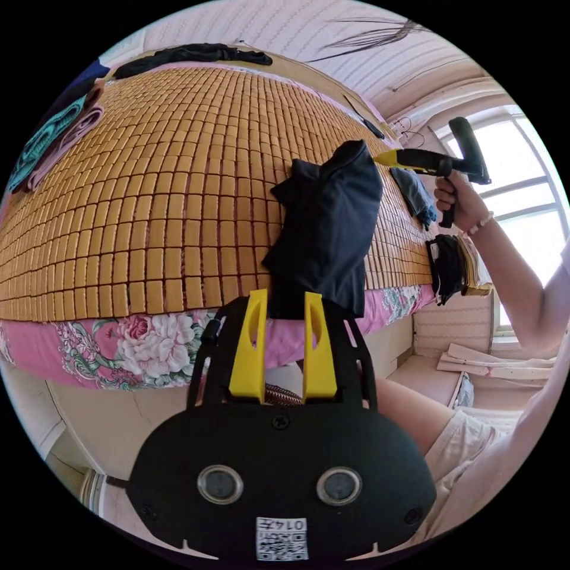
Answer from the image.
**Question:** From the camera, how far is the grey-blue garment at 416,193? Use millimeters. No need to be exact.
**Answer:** 682 mm

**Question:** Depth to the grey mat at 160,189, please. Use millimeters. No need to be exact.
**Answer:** This image doesn't seem to have a grey mat in it.

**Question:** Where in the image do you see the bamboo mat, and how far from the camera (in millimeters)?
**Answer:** 148,208, 205 mm

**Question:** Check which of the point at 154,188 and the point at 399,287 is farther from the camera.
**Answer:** The point at 399,287

